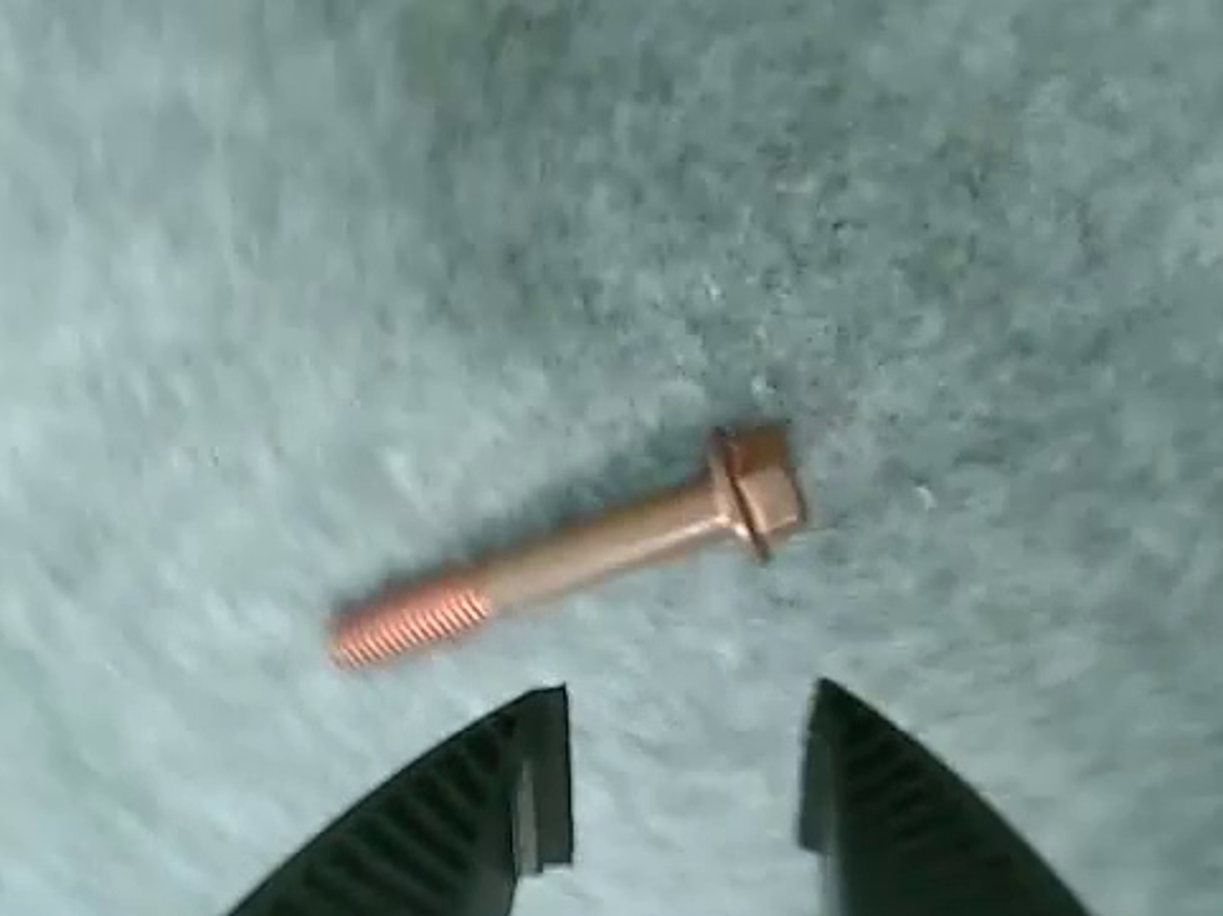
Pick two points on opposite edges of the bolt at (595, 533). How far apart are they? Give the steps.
True size ≈ 7.2 cm
Opposite edges: (351, 601), (794, 479)
Size in the image = √((794 - 351)² + (601 - 479)²) = 459 px
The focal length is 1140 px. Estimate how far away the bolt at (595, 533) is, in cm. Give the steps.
Depth = focal length · true size / size in the image = 1140 · 7.2 / 459 = 17.9 cm
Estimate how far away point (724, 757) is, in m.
0.187
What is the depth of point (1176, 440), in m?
0.166
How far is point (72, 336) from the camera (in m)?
0.165
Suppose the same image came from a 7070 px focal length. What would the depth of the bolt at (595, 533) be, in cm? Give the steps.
Depth = focal length · true size / size in the image = 7070 · 7.2 / 459 = 110.9 cm
